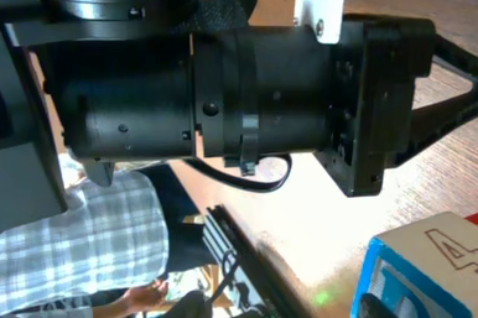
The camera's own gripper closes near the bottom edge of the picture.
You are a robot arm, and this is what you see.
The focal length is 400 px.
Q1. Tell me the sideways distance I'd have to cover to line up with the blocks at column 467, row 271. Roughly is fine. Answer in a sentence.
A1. My estimate is 44 mm to the right.

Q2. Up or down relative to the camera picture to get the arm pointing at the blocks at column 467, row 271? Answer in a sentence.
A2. It has to go up to point at the blocks at column 467, row 271.

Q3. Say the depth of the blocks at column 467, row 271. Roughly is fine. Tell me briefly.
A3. Approximately 92 mm.

